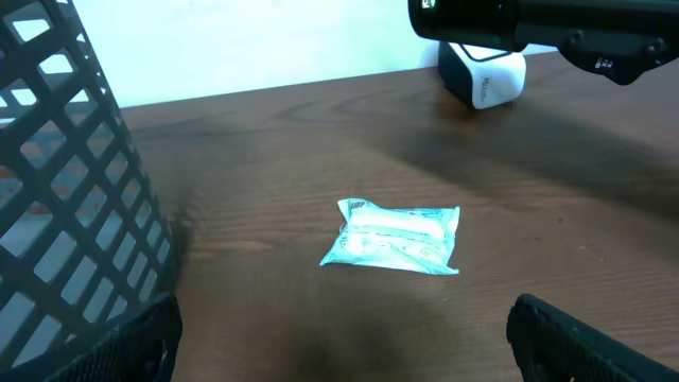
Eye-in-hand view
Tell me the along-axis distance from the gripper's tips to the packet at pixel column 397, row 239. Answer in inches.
7.7
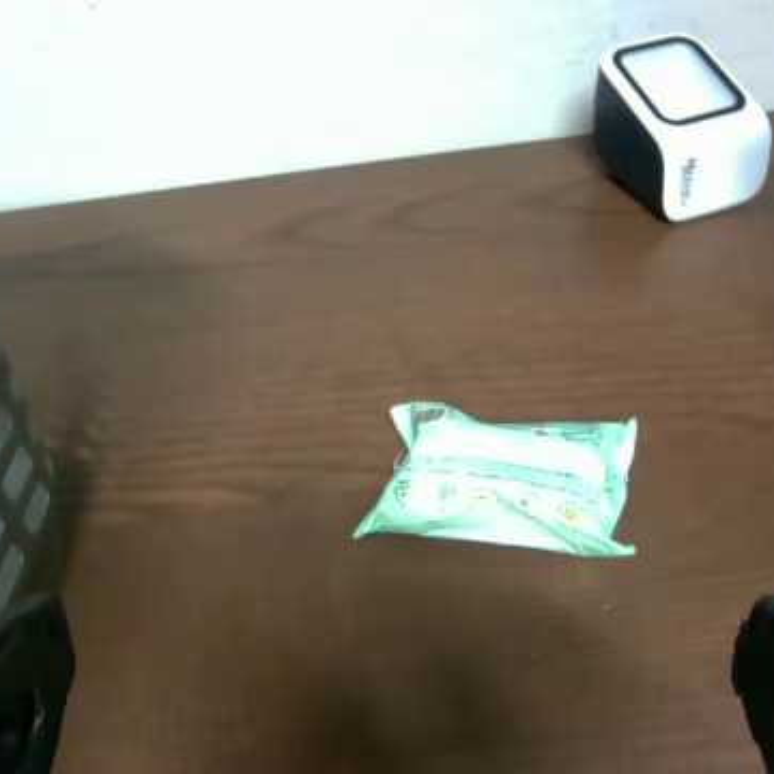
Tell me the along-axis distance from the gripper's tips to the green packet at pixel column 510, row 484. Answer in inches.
7.7
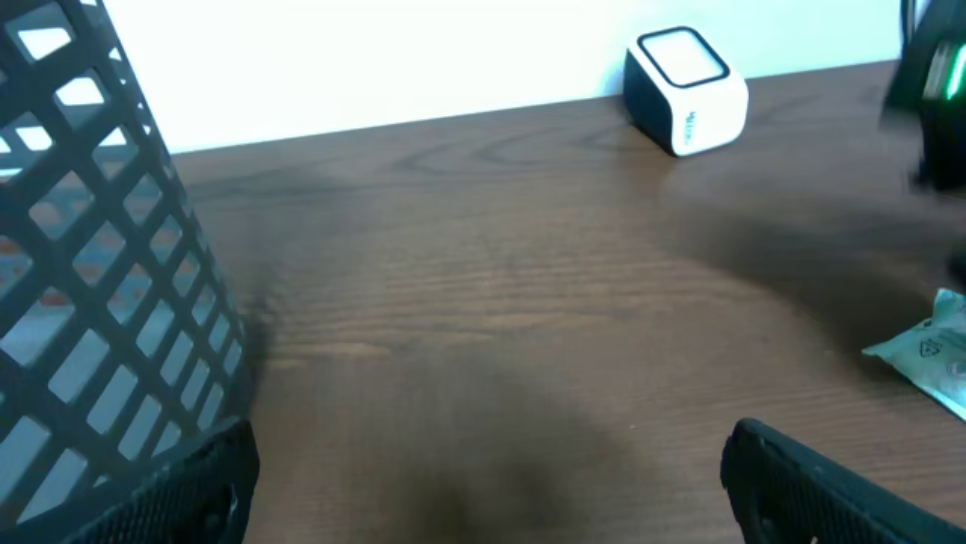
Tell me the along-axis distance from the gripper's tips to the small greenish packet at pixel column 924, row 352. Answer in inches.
6.8
